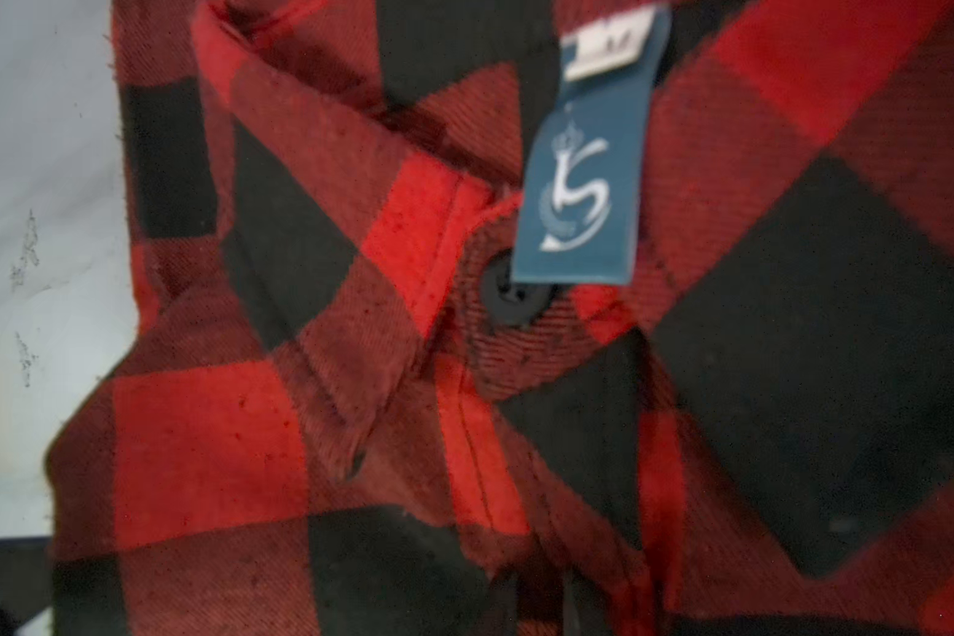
> Which horizontal and vertical shift centers the end effector on the collar label?
0.8 cm right, then 8.3 cm up
> Is the gripper's aim off the cloth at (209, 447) by no more than 3.6 cm? (Y/N)
N
> How far away does the collar label sit from the point where this was shot?
roughly 6.0 cm
